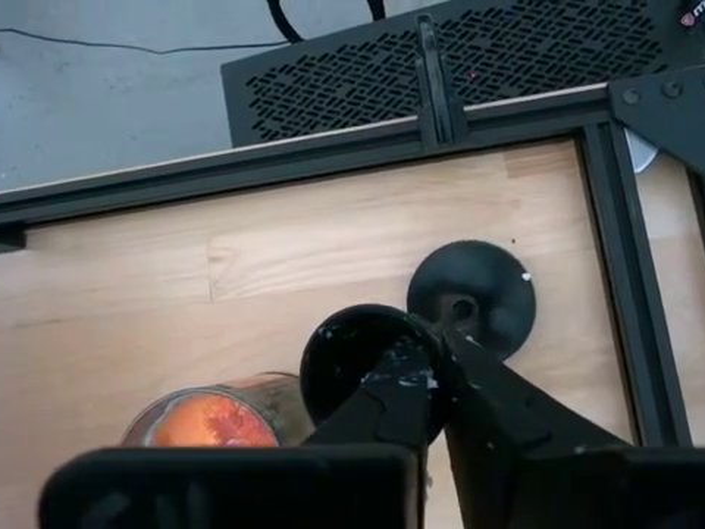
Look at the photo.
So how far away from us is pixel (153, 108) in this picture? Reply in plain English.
Roughly 1.232 m.
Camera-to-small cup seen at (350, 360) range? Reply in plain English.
Approximately 0.112 m.
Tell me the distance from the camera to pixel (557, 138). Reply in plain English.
Around 0.265 m.
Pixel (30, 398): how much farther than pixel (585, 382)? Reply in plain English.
Depth difference is 0.042 m.
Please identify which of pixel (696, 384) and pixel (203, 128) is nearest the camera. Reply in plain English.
Going with pixel (696, 384).
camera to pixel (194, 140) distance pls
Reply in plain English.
Estimated at 1.196 m.
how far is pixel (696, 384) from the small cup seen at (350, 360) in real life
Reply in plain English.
Around 0.218 m, point to point.
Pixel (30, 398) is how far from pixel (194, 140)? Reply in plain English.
I'd say 1.007 m.
